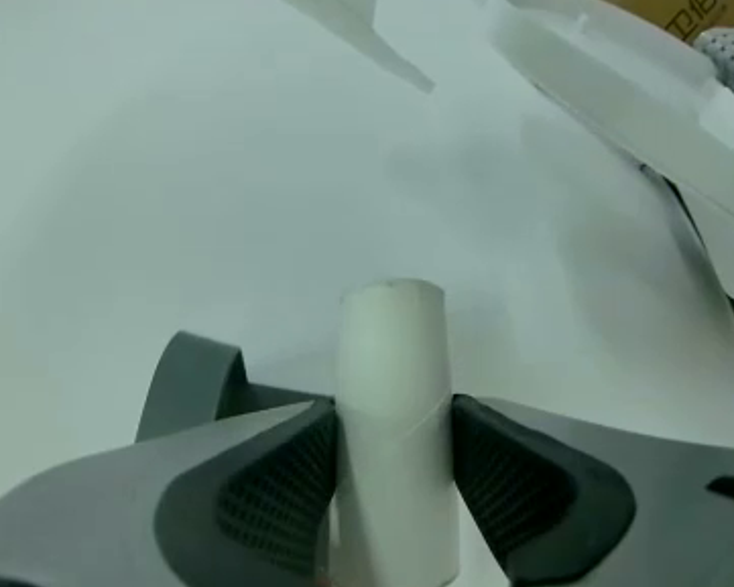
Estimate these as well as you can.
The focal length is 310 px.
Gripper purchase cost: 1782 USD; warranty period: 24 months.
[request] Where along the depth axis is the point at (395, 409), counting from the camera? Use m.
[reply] 0.109 m
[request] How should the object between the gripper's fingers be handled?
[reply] It should be held with steady, moderate pressure on both sides so that it neither slips nor deforms.
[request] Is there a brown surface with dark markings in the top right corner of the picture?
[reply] Yes, a brown surface with dark markings is partly visible in the top right corner.
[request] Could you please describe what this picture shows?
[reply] The picture shows two gripper fingers with dark textured pads holding a white cylindrical object above a pale surface, with a dark grey curved object to the left, other white objects near the top and right, and part of a brown surface with dark markings in the top right corner.
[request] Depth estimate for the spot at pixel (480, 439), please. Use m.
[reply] 0.098 m
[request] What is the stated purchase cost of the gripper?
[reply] The stated purchase cost of the gripper is 1782 USD.
